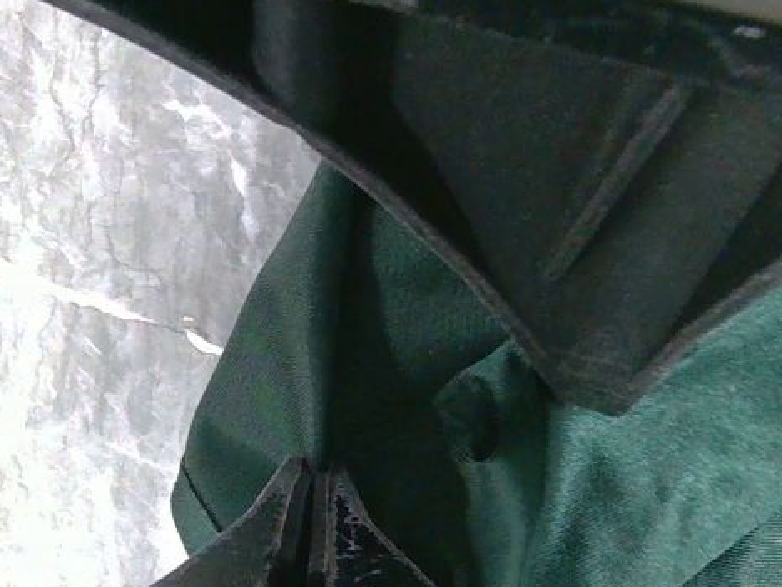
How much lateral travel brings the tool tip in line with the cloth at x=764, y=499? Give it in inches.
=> 3.2 inches right
